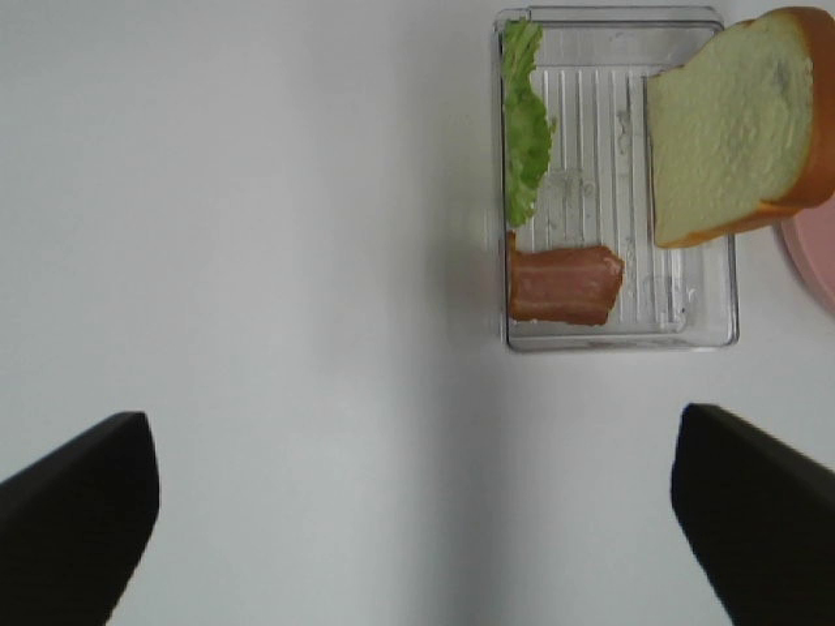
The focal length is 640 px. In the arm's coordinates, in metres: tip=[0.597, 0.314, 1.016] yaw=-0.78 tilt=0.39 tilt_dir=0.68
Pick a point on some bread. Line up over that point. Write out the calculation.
Bread: at (744, 116)
Where the gripper would land: (384, 345)
Gap right in the image ≈ 0.175 m
Gap up in the image ≈ 0.124 m
Image right, in the arm's axes = (cos(yaw), sin(yaw)) = (cos(-0.78), sin(-0.78)) = (0.711, -0.703)
Image up, in the arm's axes = (-sin(yaw), cos(yaw)) = (0.703, 0.711)
Move = gap right × image right + gap up × image up = 0.175 × (0.711, -0.703) + 0.124 × (0.703, 0.711) = (0.212, -0.035) m
New position = tip + move = (0.597, 0.314) + (0.212, -0.035) = (0.809, 0.279) m
Distance to move = √(0.212² + (-0.035)²) = 0.215 m
Lined up to begin with (within 0.02 m)? 0.215 ≥ 0.02, so no
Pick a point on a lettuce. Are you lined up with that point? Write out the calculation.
Lettuce: at (529, 131)
Where the gripper would land: (384, 345)
Gap right in the image ≈ 0.087 m
Gap up in the image ≈ 0.137 m
Image right, in the arm's axes = (cos(yaw), sin(yaw)) = (cos(-0.78), sin(-0.78)) = (0.711, -0.703)
Image up, in the arm's axes = (-sin(yaw), cos(yaw)) = (0.703, 0.711)
Move = gap right × image right + gap up × image up = 0.087 × (0.711, -0.703) + 0.137 × (0.703, 0.711) = (0.158, 0.036) m
New position = tip + move = (0.597, 0.314) + (0.158, 0.036) = (0.755, 0.350) m
Distance to move = √(0.158² + 0.036²) = 0.162 m
Lined up (within 0.02 m)? 0.162 ≥ 0.02, so no
